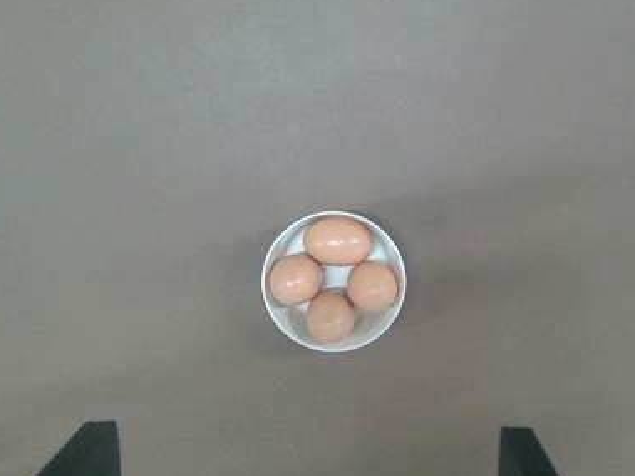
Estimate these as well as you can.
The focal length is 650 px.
<question>How far sideways must you move the gripper to be aligned with the white bowl @ column 371, row 327 in cm?</question>
<answer>right by 2.6</answer>
<question>aligned with the top egg @ column 337, row 240 within 2.6cm? (Y/N)</question>
<answer>Y</answer>
<question>How far in front of the end effector tip, along its axis, is the top egg @ column 337, row 240 in cm? Just the number.</question>
<answer>37.3</answer>
<question>In the approach direction, what's the distance between the fingertips and the white bowl @ column 371, row 327 in cm? Just the number.</question>
<answer>37.6</answer>
<question>Are my fingertips within 20cm of the orange-brown egg @ column 329, row 319? (Y/N)</question>
<answer>N</answer>
